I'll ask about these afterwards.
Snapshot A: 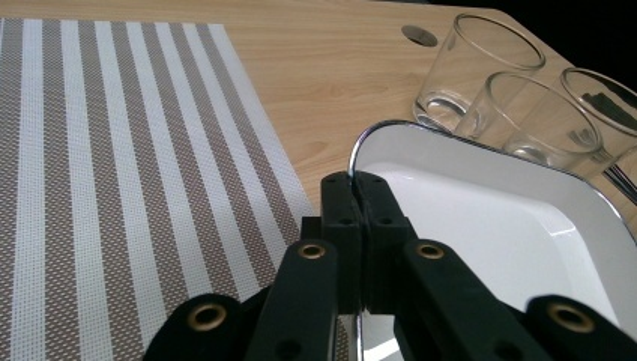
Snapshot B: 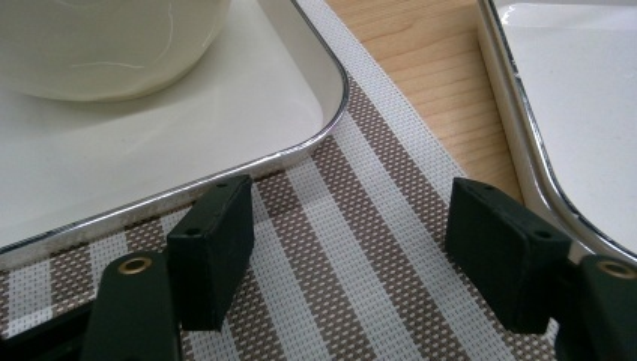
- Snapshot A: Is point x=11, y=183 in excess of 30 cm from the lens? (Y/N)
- N
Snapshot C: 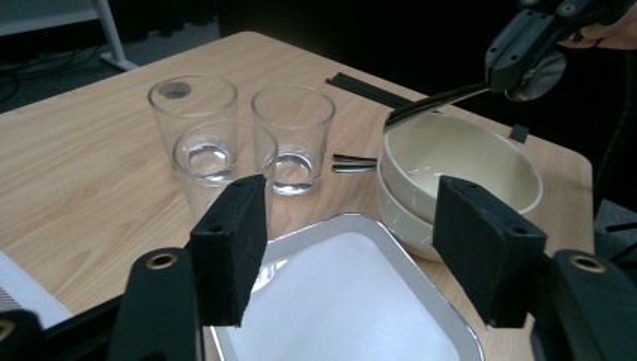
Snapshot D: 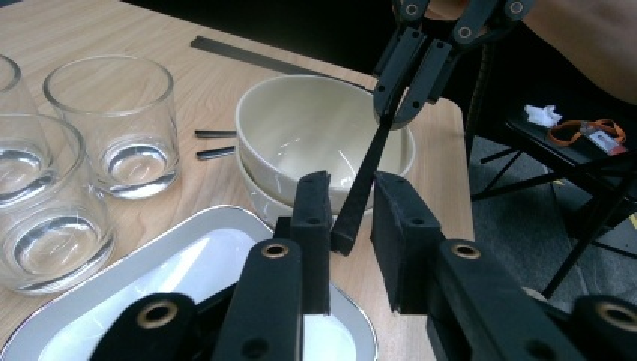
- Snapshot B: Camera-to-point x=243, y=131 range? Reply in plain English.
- Point x=243, y=131 sits about 12.6 cm away.
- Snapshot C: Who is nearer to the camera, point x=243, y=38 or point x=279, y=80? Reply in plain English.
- Point x=279, y=80 is closest.
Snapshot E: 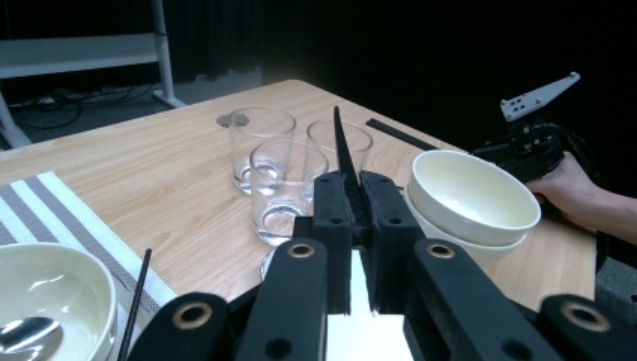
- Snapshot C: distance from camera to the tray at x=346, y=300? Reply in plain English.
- Maybe 24.3 cm.
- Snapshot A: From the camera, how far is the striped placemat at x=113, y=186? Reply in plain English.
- 18.6 cm, roughly.
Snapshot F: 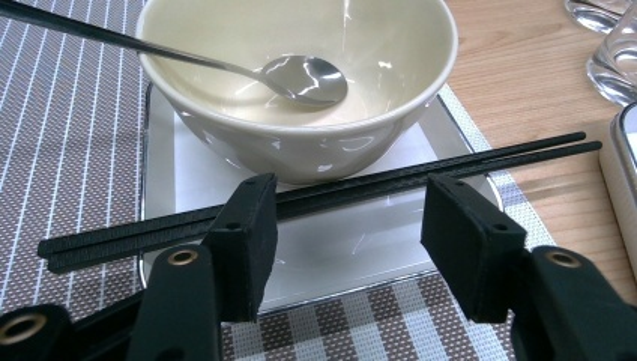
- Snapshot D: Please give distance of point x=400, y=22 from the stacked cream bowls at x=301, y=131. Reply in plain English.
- That's roughly 13.8 cm.
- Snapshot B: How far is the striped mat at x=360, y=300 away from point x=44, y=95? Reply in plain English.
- Roughly 12.5 cm.
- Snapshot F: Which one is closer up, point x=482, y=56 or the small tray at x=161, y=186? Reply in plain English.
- That's the small tray at x=161, y=186.
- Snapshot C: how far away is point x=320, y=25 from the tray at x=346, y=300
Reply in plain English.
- 97.1 cm or so.
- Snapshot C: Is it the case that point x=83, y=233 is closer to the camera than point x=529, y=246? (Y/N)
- N
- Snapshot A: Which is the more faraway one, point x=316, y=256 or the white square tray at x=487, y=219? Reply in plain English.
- The white square tray at x=487, y=219.
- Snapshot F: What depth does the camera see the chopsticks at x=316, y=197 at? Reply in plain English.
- The camera is 13.5 cm from the chopsticks at x=316, y=197.
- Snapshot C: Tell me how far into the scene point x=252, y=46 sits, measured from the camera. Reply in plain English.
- Around 56.9 cm.
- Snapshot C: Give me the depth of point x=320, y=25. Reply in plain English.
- The camera is 102.3 cm from point x=320, y=25.
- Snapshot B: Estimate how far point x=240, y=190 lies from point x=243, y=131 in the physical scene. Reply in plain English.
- Looks like 4.9 cm.
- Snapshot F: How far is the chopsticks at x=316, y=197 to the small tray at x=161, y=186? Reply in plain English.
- approx 7.3 cm
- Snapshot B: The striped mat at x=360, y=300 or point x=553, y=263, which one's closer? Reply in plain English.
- That's point x=553, y=263.
